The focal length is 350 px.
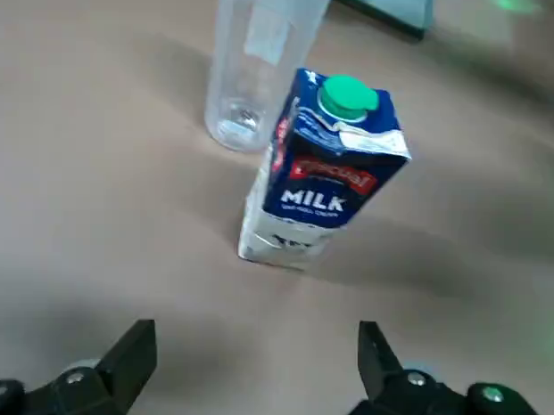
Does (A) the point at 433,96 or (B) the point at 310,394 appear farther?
(A) the point at 433,96

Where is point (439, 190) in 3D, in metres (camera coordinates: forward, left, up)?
(0.474, -0.223, 0.024)

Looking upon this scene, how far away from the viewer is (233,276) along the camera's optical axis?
0.345 metres

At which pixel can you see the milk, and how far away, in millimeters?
(326, 169), 212 millimeters

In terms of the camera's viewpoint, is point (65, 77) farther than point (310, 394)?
Yes

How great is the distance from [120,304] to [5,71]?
0.300 metres

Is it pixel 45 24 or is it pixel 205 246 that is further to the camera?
pixel 45 24

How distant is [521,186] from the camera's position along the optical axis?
52.3 centimetres

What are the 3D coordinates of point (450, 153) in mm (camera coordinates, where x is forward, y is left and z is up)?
(516, -258, 80)

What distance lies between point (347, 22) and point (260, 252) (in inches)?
18.83

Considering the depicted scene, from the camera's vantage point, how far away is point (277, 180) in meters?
0.228

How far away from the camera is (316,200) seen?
0.243 metres

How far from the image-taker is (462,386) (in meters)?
0.352

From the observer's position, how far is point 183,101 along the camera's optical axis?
43.2 cm

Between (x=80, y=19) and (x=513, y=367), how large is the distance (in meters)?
0.673

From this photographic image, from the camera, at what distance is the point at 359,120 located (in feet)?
0.698

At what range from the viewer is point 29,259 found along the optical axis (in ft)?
1.000

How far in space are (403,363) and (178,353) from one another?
0.731 ft
